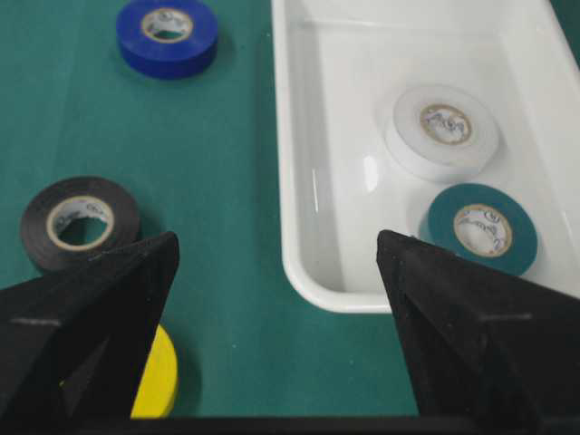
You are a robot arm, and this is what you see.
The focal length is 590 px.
Operator: At what distance from the camera does pixel (134, 361) appear? Measure in centimetres. Digits only.
Robot: 12.6
Operator: quick q: pixel (185, 146) farther from cam than pixel (366, 392)? Answer yes or no.
Robot: yes
Operator: What's the depth of pixel (198, 409) in this frame? Measure in centimetres. Digits only.
Robot: 30.7
Operator: Compare pixel (475, 328) with pixel (562, 194): which one is closer to the camera?
Robot: pixel (475, 328)
